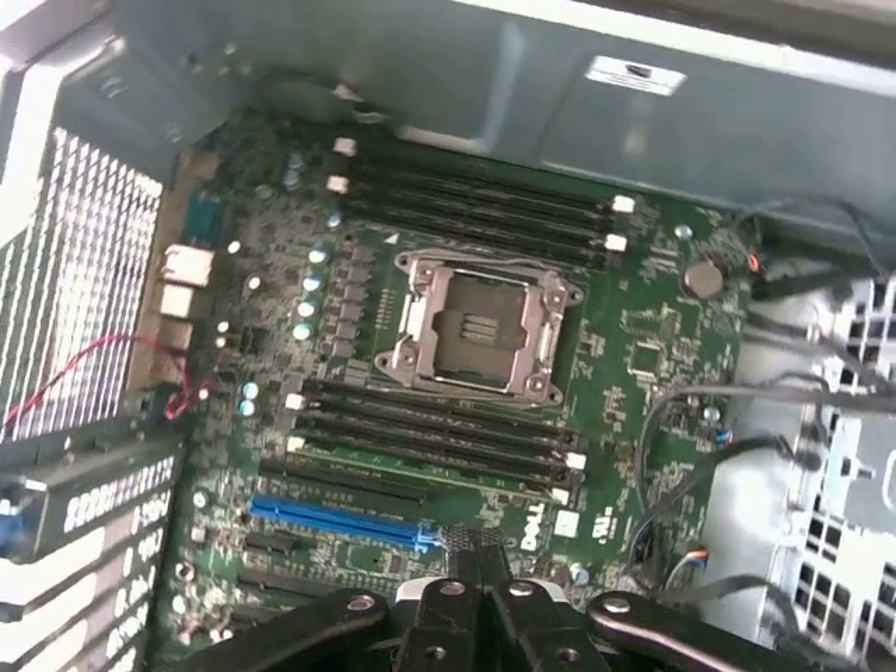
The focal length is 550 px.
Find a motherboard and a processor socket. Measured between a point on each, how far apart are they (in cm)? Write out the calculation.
Motherboard: at (440, 336), depth ≈ 29.5 cm
Processor socket: at (480, 318), depth ≈ 29.7 cm
Gap across the image ≈ 2.4 cm
Depth gap = 29.7 - 29.5 = 0.2 cm
Total distance = sqrt(gap across the image^2 + depth gap^2) = sqrt(2.4^2 + 0.2^2) = 2.4 cm
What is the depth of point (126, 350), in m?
0.26
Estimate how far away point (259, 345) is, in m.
0.30
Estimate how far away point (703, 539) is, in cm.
31.7
